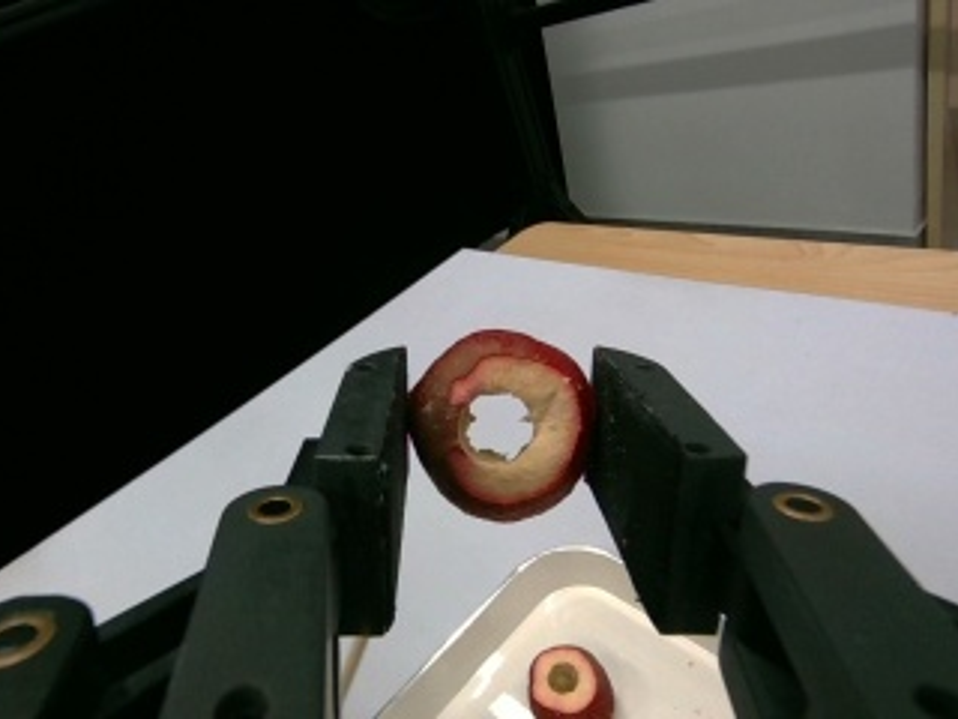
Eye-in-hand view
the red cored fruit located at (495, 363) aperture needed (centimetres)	2.2
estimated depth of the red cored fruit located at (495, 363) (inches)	3.2
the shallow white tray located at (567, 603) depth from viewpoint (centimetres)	27.6
